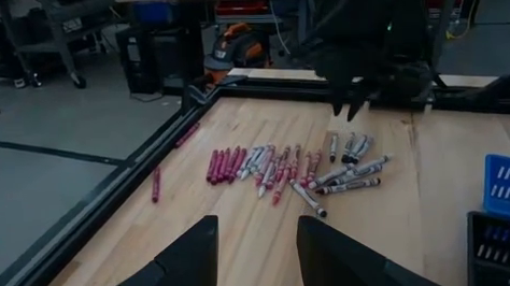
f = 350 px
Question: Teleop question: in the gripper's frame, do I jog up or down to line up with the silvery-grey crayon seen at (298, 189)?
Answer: Move down.

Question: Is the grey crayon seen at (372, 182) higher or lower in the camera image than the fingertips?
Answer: In the camera image, the grey crayon seen at (372, 182) appears higher than the fingertips.

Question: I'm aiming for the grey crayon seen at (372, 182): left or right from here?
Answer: Right, I think.

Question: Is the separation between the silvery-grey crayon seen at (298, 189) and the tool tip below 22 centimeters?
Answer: no

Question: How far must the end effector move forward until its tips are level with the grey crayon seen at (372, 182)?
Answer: Roughly 34.7 centimeters ahead of the tips.

